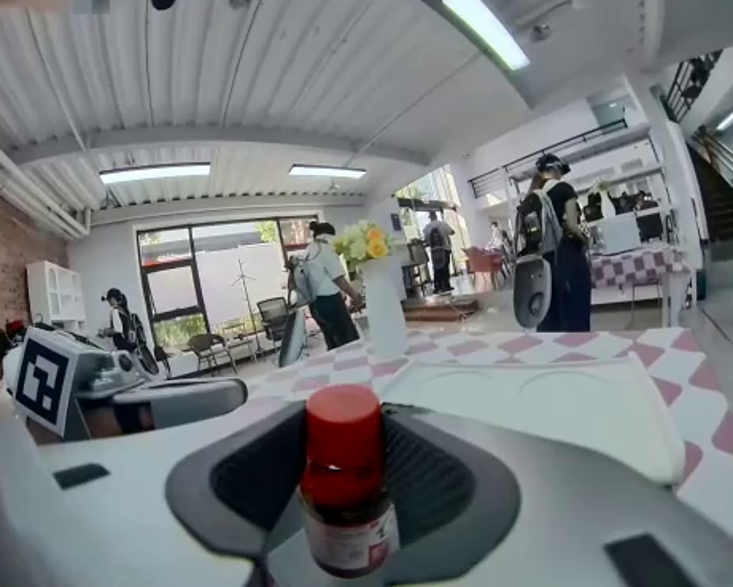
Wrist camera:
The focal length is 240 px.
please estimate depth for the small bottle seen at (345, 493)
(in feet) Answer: 0.3 ft.
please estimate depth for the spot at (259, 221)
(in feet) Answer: 13.6 ft.
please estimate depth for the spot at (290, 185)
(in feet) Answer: 13.2 ft.
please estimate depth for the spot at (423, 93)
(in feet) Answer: 7.6 ft.
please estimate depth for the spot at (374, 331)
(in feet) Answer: 1.9 ft.
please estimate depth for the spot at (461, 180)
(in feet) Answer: 18.2 ft.
